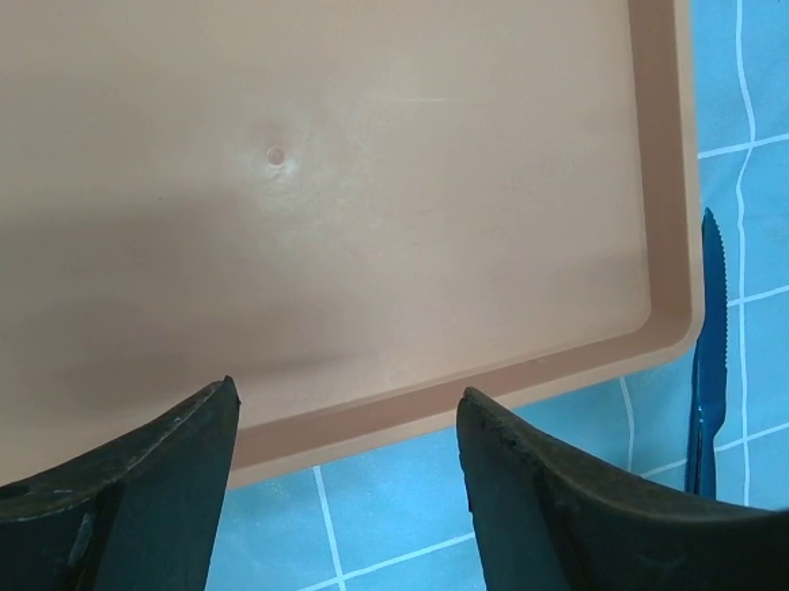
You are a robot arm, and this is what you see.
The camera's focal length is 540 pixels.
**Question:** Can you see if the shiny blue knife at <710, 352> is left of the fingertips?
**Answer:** no

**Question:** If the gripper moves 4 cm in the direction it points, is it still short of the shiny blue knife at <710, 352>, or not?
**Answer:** yes

